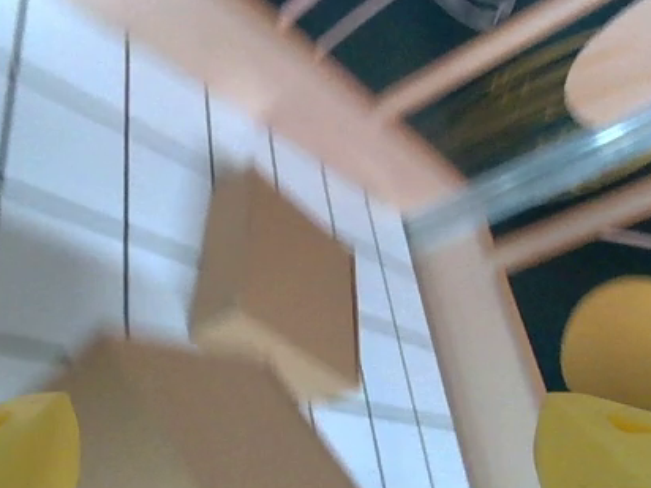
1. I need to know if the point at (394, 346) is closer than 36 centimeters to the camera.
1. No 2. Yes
1
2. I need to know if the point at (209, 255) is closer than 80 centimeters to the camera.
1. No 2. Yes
2
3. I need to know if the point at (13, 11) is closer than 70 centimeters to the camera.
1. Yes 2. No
1
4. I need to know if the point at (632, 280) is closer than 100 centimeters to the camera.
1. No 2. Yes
2
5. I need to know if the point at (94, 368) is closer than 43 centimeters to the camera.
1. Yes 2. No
1
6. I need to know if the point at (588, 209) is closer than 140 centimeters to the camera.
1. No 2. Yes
2
